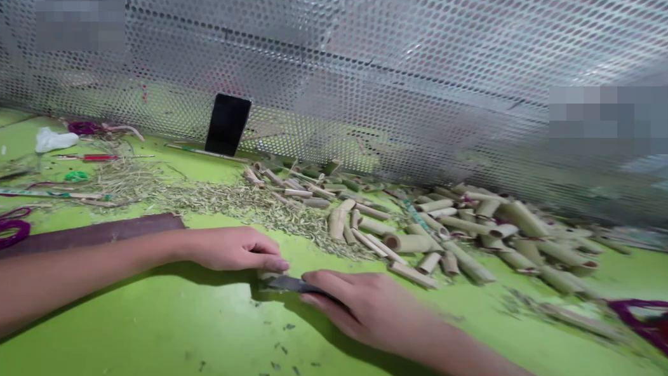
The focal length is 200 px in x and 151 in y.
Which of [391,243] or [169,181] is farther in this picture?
[391,243]

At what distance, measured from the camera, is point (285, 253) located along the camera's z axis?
295 mm

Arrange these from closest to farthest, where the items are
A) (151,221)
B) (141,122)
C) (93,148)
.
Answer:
(151,221) < (93,148) < (141,122)

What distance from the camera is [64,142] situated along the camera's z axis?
0.676 feet

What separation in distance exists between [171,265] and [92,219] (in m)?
0.138

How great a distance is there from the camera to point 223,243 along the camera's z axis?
0.187 meters

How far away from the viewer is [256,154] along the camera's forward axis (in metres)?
0.506

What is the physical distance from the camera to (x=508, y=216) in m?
0.574

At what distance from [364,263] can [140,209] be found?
0.359 m

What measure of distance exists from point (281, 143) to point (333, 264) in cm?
115.3

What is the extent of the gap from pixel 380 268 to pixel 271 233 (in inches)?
6.93

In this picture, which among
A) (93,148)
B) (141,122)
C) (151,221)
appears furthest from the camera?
(141,122)

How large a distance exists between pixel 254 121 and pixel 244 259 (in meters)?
1.172

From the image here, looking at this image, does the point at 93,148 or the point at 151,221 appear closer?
the point at 151,221

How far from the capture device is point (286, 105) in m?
1.133

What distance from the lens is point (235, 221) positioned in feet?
0.955

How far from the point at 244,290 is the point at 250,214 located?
152 mm

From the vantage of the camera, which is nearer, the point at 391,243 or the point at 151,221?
the point at 151,221

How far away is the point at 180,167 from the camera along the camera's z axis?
331 mm

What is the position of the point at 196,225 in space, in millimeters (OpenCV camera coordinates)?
(-191, 74, 248)

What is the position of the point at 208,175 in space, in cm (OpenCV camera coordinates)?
(-23.5, -3.6, 35.2)

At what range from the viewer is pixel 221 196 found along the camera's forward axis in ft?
1.031

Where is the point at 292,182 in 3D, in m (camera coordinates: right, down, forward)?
(-0.078, -0.015, 0.422)
